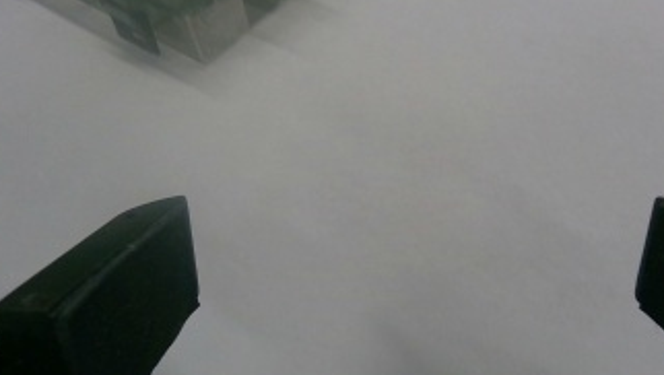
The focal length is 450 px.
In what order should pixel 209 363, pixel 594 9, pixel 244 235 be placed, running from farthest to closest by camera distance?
1. pixel 594 9
2. pixel 244 235
3. pixel 209 363

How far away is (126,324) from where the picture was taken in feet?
0.23

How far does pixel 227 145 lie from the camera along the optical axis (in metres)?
0.21

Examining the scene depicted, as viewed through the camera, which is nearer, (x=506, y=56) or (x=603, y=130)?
(x=603, y=130)

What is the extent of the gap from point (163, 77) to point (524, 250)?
0.637ft

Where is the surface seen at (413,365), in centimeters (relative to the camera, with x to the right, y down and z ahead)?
(2.9, 6.2, 15.3)

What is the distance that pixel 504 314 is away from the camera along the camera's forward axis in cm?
16.0

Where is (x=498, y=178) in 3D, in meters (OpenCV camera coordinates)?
(0.073, -0.004, 0.191)

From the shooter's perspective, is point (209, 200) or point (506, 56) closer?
point (209, 200)

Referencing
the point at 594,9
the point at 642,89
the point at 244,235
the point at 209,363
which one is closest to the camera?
the point at 209,363

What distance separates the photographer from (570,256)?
6.67 inches

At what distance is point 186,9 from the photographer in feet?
0.68

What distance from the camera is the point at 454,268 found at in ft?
0.56

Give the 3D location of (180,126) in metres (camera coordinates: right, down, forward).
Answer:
(-0.071, -0.029, 0.220)

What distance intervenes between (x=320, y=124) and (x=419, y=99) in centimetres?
5.0

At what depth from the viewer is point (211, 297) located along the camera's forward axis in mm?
173

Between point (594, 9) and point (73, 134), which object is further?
point (594, 9)

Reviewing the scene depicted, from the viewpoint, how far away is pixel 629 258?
16.7cm

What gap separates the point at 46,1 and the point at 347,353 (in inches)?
10.76

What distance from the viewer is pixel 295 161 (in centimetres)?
20.4

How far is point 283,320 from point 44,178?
129 millimetres

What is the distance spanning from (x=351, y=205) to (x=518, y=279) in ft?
0.24

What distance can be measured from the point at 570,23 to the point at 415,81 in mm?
101
